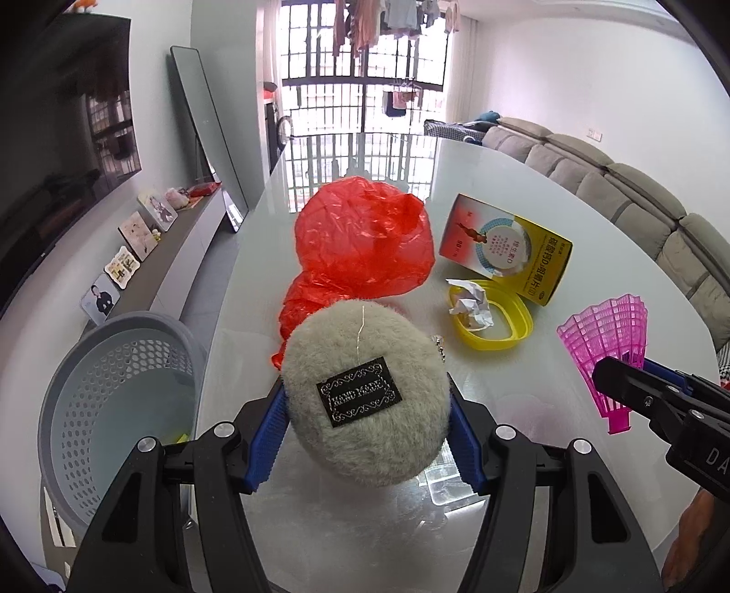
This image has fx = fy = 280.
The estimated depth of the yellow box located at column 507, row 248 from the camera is 22.3 centimeters.
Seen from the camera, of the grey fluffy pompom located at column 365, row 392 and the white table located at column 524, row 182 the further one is the white table.
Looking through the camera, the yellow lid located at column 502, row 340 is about 19.5 centimeters away.
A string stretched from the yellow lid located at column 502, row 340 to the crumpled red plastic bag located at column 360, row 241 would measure 12.9 centimeters.
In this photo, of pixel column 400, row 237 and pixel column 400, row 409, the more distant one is pixel column 400, row 237.
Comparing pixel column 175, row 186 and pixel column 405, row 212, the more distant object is pixel column 175, row 186.
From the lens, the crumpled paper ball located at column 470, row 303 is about 19.9 centimeters away.
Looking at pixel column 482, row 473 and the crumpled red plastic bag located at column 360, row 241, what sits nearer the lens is pixel column 482, row 473.
